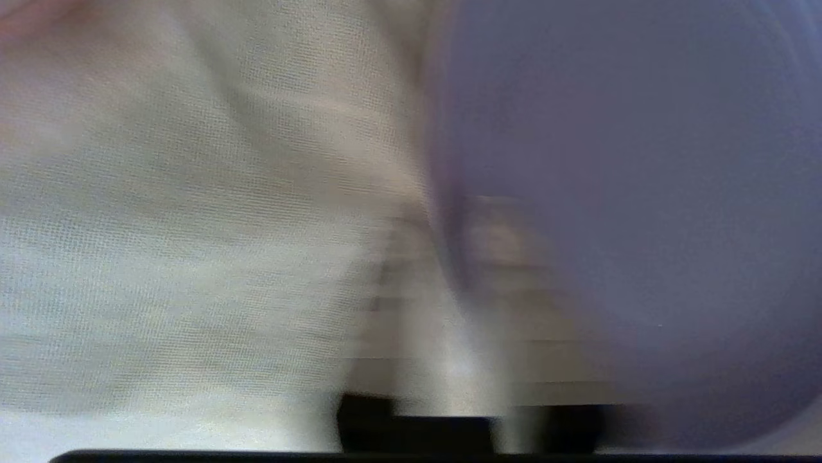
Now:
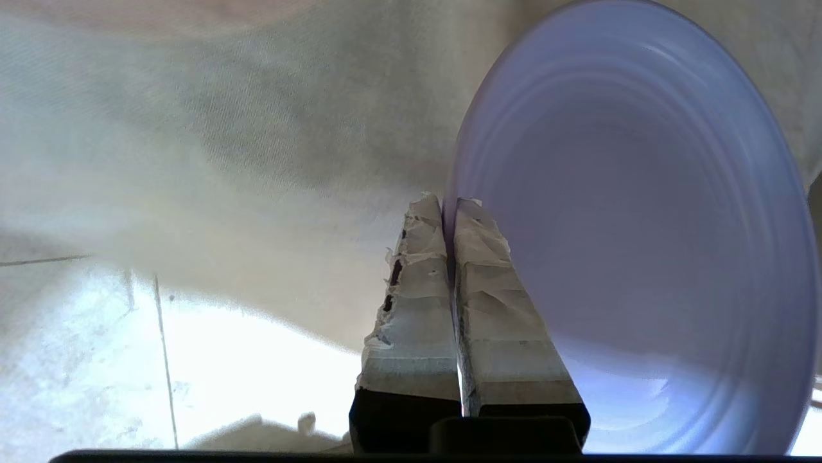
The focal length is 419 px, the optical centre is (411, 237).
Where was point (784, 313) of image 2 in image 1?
out of view
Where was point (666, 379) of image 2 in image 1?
out of view
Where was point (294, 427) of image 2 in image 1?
out of view
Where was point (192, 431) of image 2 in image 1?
out of view
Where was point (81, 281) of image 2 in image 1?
out of view
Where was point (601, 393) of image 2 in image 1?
out of view
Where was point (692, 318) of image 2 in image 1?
out of view
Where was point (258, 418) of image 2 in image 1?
out of view
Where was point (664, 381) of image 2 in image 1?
out of view
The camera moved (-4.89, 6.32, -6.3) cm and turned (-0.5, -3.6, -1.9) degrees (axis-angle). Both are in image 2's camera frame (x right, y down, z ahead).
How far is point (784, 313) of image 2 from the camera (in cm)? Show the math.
In image 1: out of view, so can't triangulate
Depth by eye ≈ 19.4 cm
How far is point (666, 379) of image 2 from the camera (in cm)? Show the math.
In image 1: out of view, so can't triangulate
Depth by eye ≈ 19.0 cm
